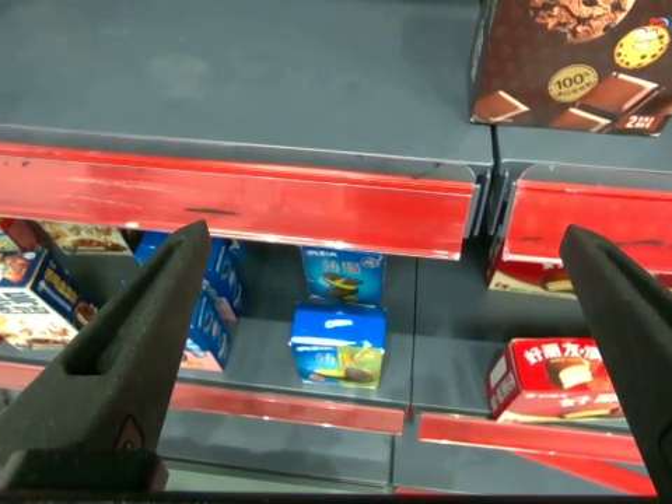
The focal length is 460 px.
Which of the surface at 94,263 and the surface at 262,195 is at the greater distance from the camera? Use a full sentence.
Of the surface at 94,263 and the surface at 262,195, the camera is farther from the surface at 94,263.
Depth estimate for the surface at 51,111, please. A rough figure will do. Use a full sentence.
The photo places the surface at 51,111 at a depth of 9 in.
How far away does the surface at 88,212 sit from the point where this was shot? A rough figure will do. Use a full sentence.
The camera sees the surface at 88,212 at a depth of 9 in.
